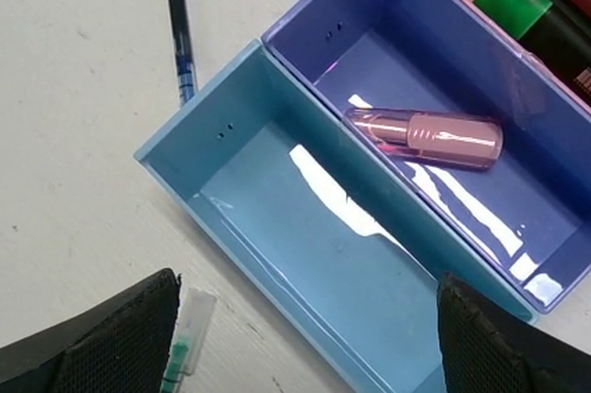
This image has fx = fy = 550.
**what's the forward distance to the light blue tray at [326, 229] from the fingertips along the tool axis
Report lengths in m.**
0.102 m

